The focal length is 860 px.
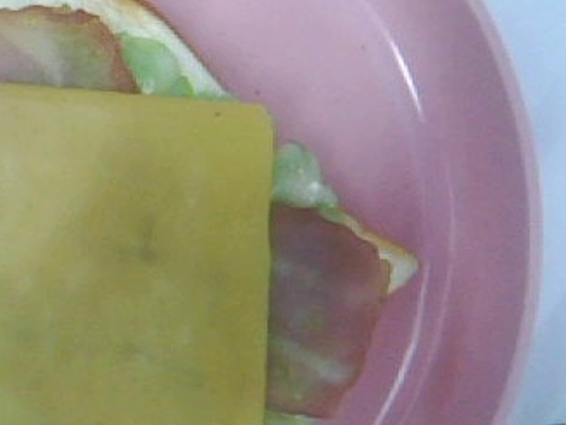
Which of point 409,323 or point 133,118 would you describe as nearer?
point 133,118

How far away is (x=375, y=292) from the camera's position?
0.642 feet

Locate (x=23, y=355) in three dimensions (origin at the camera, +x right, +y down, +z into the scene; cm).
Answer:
(-5.4, 3.0, 17.5)

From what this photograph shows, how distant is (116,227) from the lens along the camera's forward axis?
0.584 ft

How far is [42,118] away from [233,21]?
5.9 centimetres

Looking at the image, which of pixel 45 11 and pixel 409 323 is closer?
pixel 45 11

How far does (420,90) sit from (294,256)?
57 millimetres

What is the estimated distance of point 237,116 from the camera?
0.186 m

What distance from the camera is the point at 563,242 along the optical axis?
0.788 ft

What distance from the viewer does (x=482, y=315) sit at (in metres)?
0.212

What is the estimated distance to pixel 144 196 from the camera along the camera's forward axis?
0.180 meters

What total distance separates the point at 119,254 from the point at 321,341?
4.9 cm

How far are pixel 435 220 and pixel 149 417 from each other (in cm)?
8.8

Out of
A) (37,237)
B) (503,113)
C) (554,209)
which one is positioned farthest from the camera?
(554,209)

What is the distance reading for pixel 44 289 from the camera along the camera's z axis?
17.5cm

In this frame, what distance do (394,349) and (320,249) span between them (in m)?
0.044

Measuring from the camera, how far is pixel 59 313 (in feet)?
0.577

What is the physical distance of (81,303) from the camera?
177 millimetres

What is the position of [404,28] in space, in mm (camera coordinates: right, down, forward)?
(29, -44, 212)

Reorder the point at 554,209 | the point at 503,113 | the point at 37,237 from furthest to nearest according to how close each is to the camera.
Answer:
the point at 554,209 → the point at 503,113 → the point at 37,237

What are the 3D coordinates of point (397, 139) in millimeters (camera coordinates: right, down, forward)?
(28, -18, 220)

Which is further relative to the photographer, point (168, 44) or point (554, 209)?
point (554, 209)

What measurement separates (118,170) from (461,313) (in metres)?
0.093
